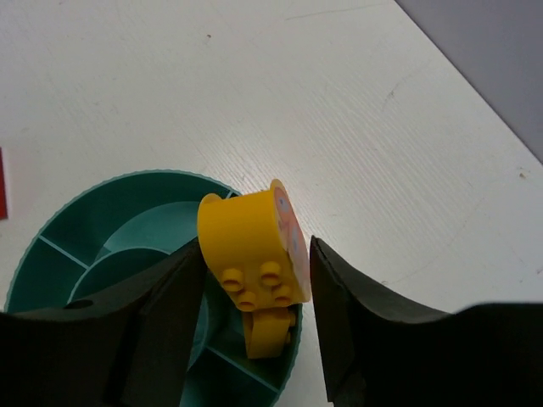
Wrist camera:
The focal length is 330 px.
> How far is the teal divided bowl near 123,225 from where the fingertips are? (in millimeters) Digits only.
106
